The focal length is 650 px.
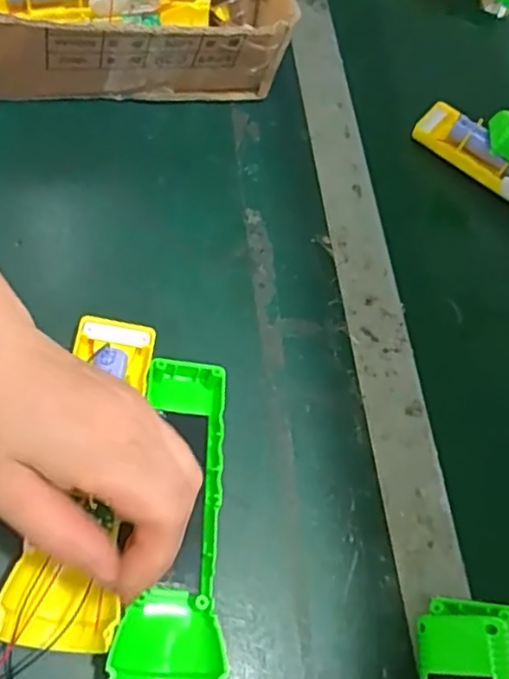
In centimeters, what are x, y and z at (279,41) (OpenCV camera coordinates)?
(1.6, -20.1, 43.2)

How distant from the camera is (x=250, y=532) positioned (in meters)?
0.353

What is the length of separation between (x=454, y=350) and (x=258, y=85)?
11.57 inches

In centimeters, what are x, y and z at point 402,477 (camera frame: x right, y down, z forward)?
(8.4, 7.8, 38.5)

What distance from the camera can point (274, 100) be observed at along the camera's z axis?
1.603 ft

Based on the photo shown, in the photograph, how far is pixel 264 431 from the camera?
37.7cm

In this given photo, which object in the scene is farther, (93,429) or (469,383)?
(469,383)

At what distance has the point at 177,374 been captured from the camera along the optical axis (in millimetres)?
370

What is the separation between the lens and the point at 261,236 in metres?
0.433

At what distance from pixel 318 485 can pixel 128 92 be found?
0.961ft

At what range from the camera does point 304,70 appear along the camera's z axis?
513 millimetres

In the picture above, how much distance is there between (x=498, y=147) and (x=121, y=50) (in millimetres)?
269

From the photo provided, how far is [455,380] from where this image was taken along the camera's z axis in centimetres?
60.8

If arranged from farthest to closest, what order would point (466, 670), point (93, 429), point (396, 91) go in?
point (396, 91)
point (466, 670)
point (93, 429)

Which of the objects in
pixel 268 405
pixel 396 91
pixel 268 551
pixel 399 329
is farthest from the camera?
pixel 396 91

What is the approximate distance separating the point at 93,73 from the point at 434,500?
1.109 feet

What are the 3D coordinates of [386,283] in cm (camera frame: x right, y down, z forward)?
(8.8, -3.9, 44.6)

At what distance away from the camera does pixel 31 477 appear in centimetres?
24.0

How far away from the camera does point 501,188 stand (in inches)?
19.59

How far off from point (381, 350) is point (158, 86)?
23.7 centimetres

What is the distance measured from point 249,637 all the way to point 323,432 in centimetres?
11.7

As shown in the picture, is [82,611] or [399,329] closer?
[82,611]
